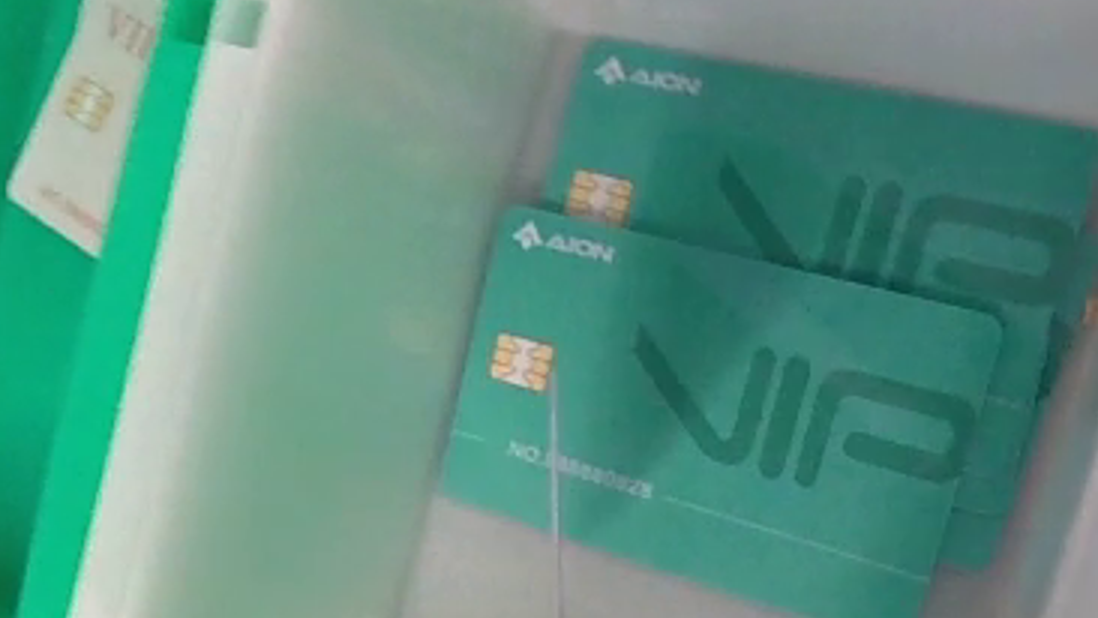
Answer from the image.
**Question:** Relative to the white card seen at column 64, row 178, is the camera's pointing error a rightward one?
**Answer:** yes

**Question:** Looking at a see-through print of this image from the printed side, is the white card seen at column 64, row 178 to the left or right of the teal-green credit card seen at column 763, row 424?
**Answer:** left

